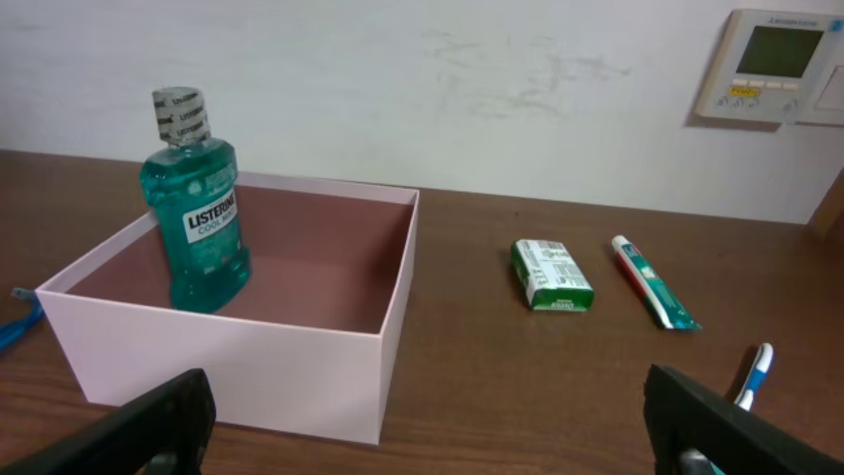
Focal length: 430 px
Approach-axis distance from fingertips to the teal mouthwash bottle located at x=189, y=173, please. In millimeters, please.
~212 mm
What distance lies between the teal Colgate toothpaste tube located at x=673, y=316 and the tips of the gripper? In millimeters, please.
~377 mm
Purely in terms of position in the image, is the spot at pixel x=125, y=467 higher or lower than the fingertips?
lower
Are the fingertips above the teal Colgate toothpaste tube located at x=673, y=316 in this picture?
no
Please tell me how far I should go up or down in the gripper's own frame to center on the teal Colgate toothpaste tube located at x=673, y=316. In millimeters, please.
down by 156 mm
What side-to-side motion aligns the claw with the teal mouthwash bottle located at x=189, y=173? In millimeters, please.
left by 159 mm
